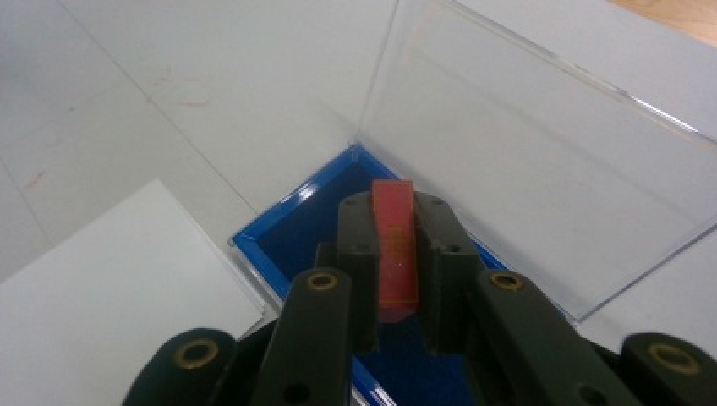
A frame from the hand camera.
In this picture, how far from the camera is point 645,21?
Somewhere near 272 mm.

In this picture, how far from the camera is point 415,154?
Somewhere near 216 mm.

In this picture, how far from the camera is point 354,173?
Somewhere near 193 mm.

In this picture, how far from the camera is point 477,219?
Somewhere near 195 mm.

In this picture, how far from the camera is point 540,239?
Somewhere near 188 mm.

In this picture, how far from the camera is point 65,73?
Somewhere near 263 mm.

